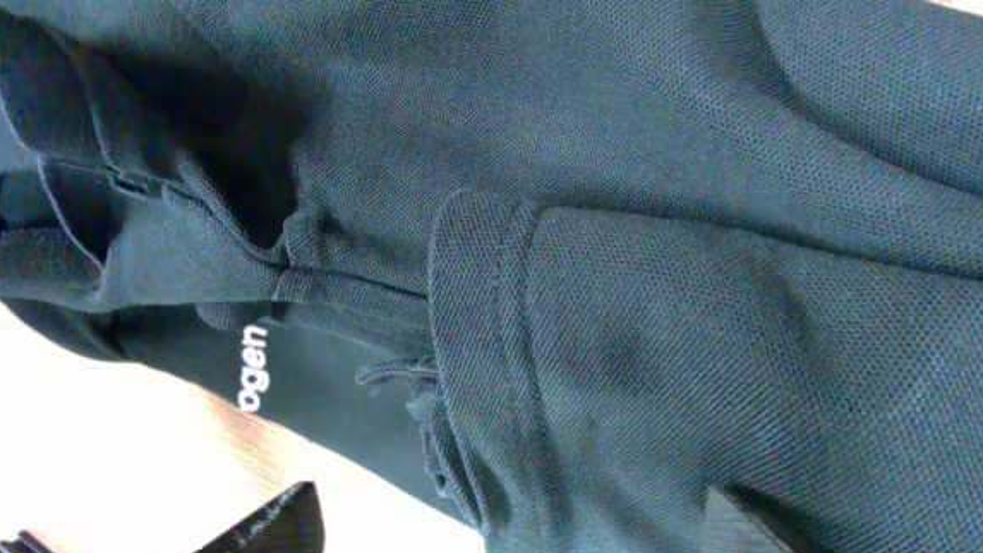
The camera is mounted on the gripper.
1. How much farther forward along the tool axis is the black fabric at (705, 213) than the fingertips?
Roughly 3.5 cm.
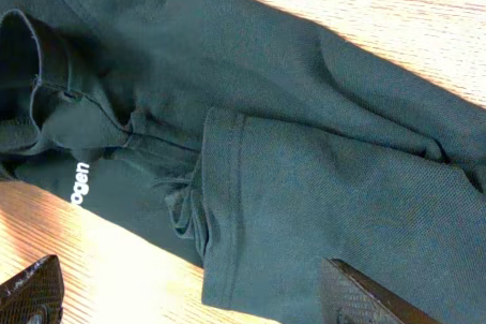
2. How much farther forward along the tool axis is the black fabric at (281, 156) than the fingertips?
Roughly 9.7 cm.
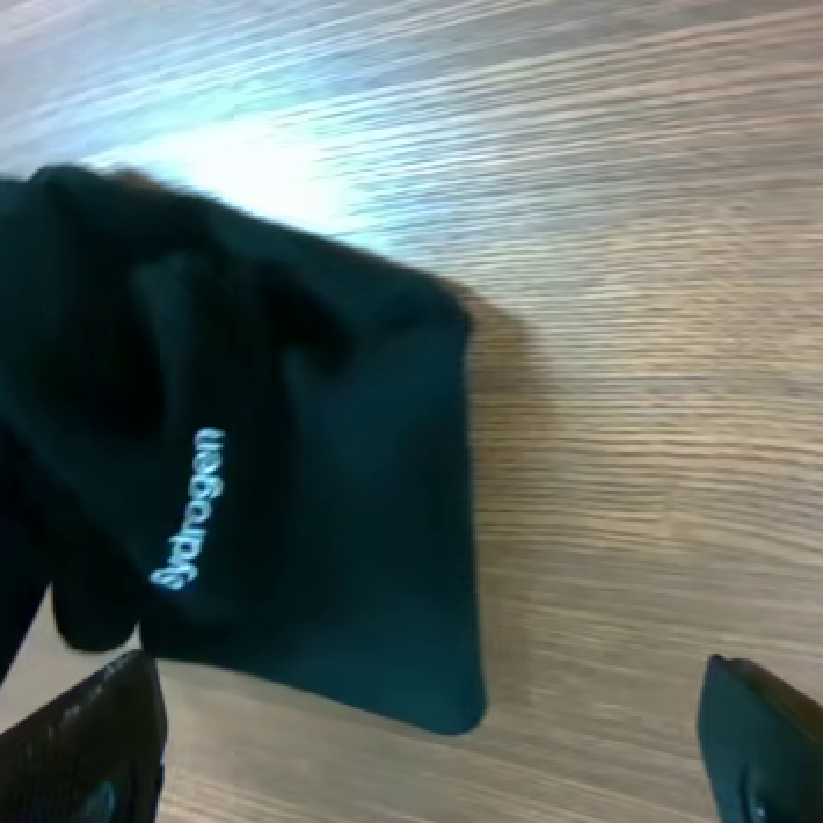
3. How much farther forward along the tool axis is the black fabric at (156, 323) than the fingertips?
Roughly 15.8 cm.
